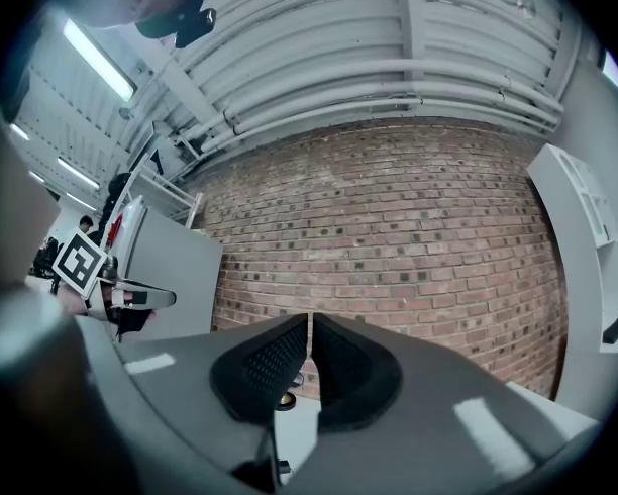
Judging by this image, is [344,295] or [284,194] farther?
[284,194]

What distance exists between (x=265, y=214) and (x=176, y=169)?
5.884 ft

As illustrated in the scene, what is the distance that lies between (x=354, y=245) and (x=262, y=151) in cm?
120.3

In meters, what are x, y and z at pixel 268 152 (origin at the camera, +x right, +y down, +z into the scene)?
(-0.364, -0.835, 1.177)

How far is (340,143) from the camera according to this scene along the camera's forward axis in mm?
937

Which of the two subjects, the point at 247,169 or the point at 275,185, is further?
the point at 247,169

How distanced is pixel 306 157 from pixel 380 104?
2.235ft

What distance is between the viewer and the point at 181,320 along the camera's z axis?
591 millimetres

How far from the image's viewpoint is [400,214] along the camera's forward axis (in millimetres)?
677

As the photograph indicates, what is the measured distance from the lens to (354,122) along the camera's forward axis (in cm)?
97.1

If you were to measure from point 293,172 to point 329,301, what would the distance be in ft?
2.81

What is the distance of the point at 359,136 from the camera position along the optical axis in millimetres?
906

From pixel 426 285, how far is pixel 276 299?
0.71m

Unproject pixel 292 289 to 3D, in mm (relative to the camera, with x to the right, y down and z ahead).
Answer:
(-83, 209, 748)

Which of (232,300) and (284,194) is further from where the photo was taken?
(284,194)

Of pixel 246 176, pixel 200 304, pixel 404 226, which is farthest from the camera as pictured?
pixel 246 176

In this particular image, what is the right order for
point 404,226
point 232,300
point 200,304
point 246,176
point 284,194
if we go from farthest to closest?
point 246,176
point 284,194
point 232,300
point 200,304
point 404,226

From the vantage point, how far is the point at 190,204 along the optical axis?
115.7 cm

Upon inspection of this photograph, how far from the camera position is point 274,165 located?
3.561ft

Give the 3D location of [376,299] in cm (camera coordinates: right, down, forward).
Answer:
(28.8, 22.7, 61.4)

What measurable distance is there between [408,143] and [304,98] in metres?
0.80

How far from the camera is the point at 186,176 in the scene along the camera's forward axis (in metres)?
1.64

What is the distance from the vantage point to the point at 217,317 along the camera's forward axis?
84.3 centimetres
